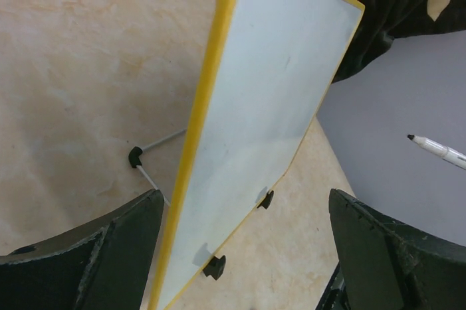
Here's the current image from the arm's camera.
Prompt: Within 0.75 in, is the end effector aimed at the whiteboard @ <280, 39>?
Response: No.

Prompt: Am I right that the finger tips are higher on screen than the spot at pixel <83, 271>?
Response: Yes.

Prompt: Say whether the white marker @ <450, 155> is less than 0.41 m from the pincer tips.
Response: Yes.

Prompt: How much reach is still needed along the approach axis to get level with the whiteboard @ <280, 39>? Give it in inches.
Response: About 3.4 in, forward only.

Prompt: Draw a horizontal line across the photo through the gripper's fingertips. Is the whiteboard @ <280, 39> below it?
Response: No.

